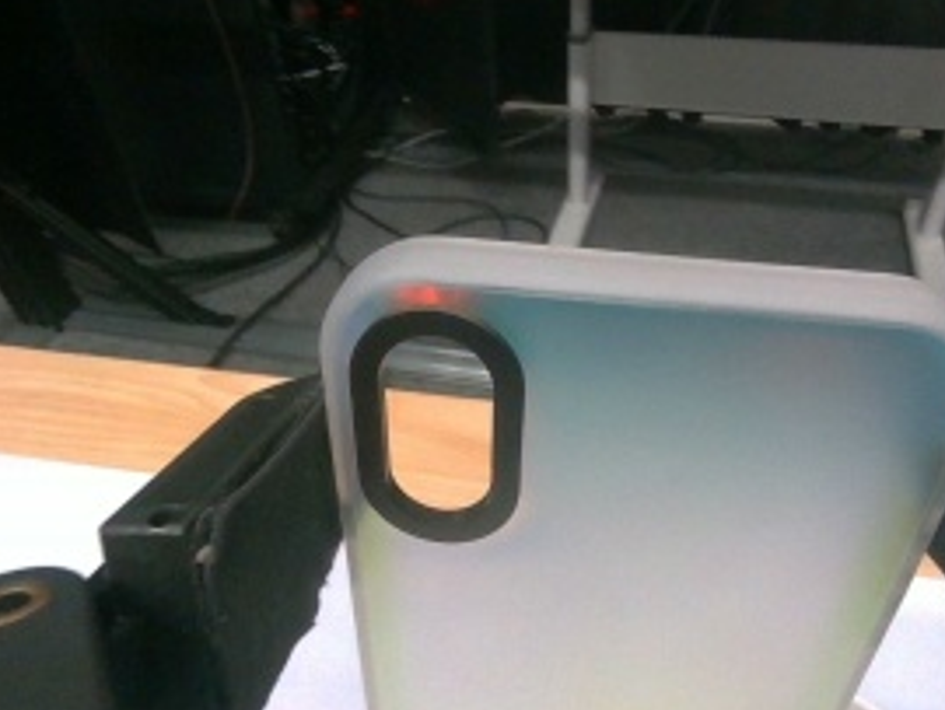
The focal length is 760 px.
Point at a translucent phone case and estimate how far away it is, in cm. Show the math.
Pixel: (621, 624)
Edges: (344, 519), (936, 519)
Span in pixels = 936 - 344 = 592 px
Physical span ≈ 6.7 cm
Depth = focal length · physical span / span in pixels = 760 · 6.7 / 592 = 8.6 cm
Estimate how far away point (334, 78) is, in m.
1.706
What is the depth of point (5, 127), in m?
1.286
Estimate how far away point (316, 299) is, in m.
1.542
